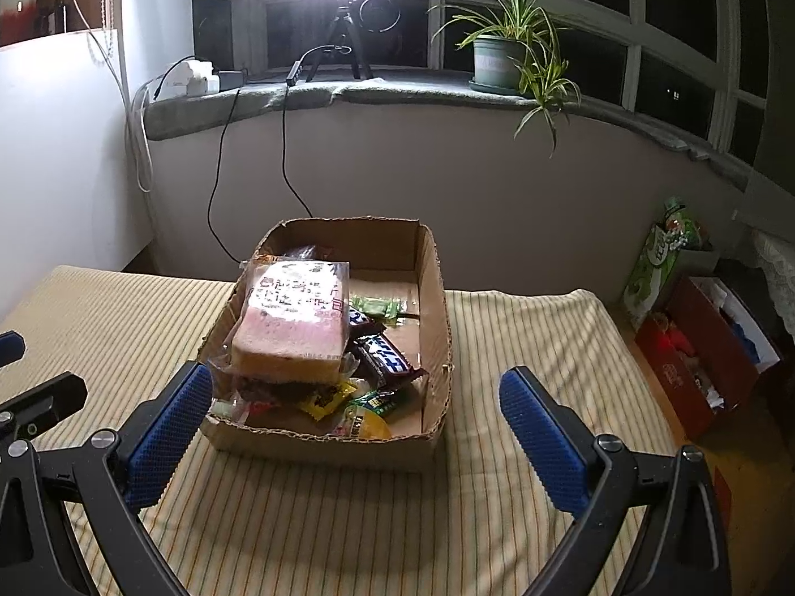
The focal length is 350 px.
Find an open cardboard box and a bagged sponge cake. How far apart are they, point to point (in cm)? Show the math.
Open cardboard box: at (438, 329), depth ≈ 26.2 cm
Bagged sponge cake: at (294, 329), depth ≈ 25.1 cm
Offset in the image plane ≈ 10.9 cm
Depth offset = 26.2 - 25.1 = 1.1 cm
Total distance = sqrt(offset in the image plane^2 + depth offset^2) = sqrt(10.9^2 + 1.1^2) = 11.0 cm
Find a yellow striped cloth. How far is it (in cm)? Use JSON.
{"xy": [351, 532], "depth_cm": 17.6}
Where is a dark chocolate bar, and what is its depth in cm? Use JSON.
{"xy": [385, 356], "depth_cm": 26.9}
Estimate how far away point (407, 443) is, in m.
0.17
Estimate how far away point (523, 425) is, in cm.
8.7
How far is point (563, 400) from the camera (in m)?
0.25
